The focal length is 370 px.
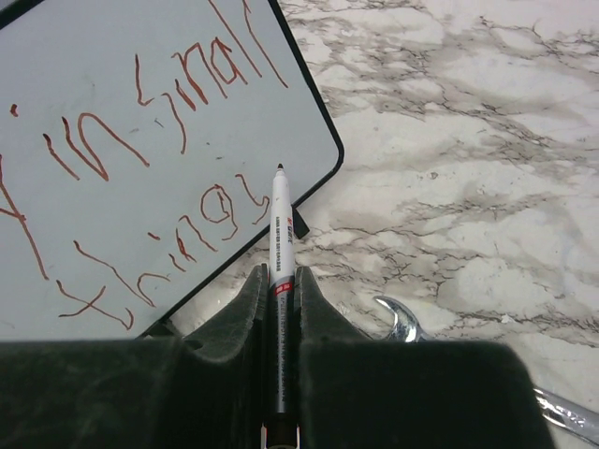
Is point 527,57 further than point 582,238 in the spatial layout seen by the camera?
Yes

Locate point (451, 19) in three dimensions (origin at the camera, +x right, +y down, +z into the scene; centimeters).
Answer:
(16.5, -23.0, 40.1)

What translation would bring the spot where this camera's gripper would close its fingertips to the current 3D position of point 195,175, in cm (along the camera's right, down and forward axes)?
(-7.0, -5.6, 11.0)

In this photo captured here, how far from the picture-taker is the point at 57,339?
0.261 m

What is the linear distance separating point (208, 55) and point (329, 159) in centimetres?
13.1

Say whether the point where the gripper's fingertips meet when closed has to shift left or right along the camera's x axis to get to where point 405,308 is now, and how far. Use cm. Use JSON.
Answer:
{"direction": "right", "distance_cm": 8.6}

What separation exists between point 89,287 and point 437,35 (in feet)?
1.357

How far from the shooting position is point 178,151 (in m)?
0.245

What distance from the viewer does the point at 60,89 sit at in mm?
195

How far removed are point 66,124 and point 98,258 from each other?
0.091 metres

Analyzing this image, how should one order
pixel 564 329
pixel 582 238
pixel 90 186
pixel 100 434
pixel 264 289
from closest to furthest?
pixel 100 434 → pixel 264 289 → pixel 90 186 → pixel 564 329 → pixel 582 238

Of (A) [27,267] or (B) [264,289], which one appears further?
(A) [27,267]

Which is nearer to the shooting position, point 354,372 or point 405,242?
point 354,372

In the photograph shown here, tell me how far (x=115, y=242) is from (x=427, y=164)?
26.7cm

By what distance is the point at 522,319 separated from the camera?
0.272 m

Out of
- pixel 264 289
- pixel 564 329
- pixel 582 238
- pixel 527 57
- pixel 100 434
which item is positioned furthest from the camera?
pixel 527 57

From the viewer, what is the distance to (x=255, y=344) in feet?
0.265

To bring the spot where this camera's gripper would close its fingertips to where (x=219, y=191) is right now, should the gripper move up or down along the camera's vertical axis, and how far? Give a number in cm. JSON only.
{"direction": "up", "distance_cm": 4.6}

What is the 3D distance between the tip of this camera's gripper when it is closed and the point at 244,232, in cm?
16.2

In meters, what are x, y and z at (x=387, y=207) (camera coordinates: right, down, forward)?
(0.076, -0.018, 0.327)

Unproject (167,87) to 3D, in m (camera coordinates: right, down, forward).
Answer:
(-0.083, -0.086, 0.223)

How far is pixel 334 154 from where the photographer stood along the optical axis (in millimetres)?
317

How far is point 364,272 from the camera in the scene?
0.307m

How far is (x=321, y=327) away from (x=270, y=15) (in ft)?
0.731

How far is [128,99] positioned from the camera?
21.5 cm

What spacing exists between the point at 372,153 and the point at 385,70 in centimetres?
10.6

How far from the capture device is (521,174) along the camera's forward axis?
12.45 inches
